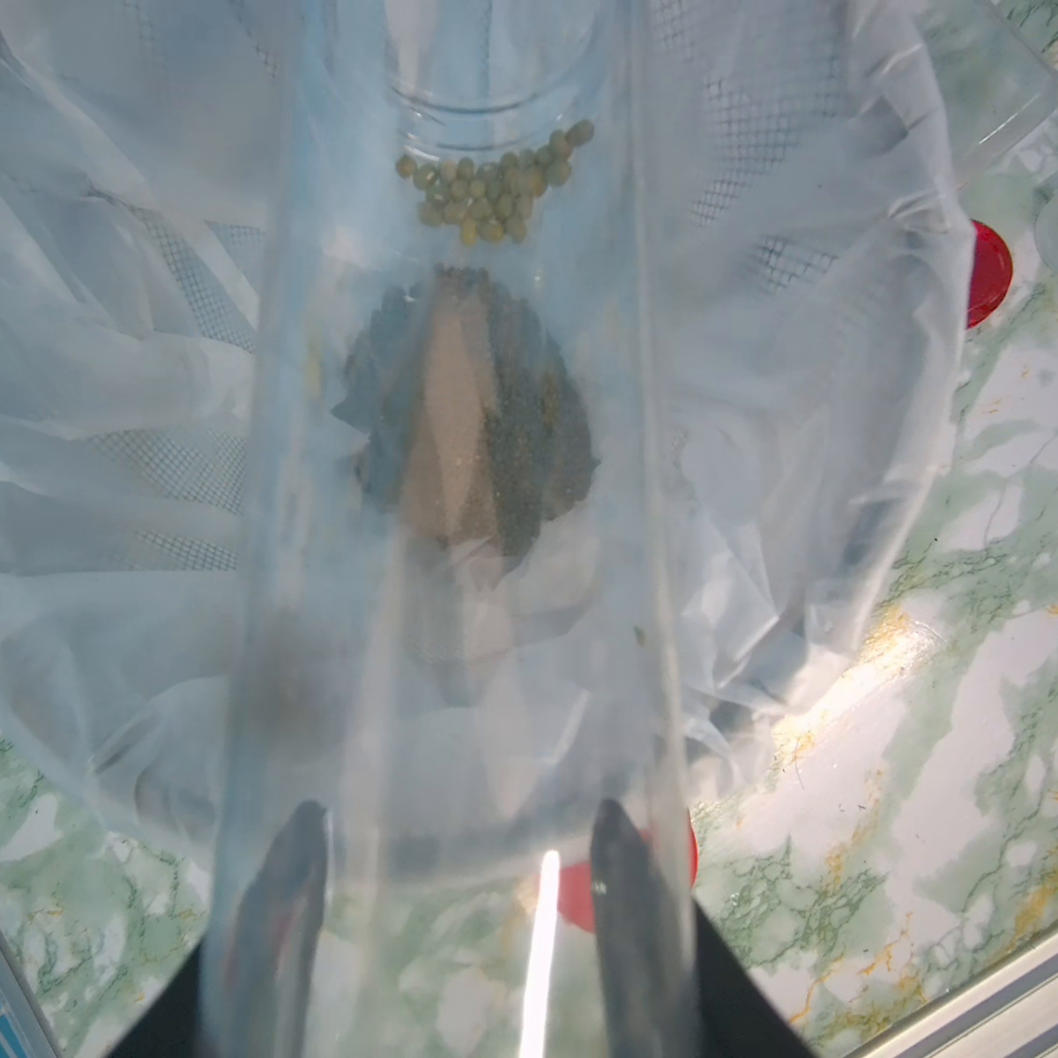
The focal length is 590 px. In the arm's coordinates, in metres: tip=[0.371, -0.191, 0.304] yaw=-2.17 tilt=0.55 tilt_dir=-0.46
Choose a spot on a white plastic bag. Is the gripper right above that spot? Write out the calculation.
White plastic bag: at (47, 343)
Spot straight below the gripper: (488, 615)
Gap right in the image ≈ -0.118 m
Gap up in the image ≈ 0.097 m
Image right, in the arm's axes = (cos(yaw), sin(yaw)) = (cos(-2.17), sin(-2.17)) = (-0.564, -0.826)
Image up, in the arm's axes = (-sin(yaw), cos(yaw)) = (0.826, -0.564)
Move = gap right × image right + gap up × image up = -0.118 × (-0.564, -0.826) + 0.097 × (0.826, -0.564) = (0.147, 0.043) m
Goal = tip + move = (0.371, -0.191) + (0.147, 0.043) = (0.518, -0.148) m
Length of the move = √(0.147² + 0.043²) = 0.153 m
Lined up (within 0.02 m)? 0.153 ≥ 0.02, so no
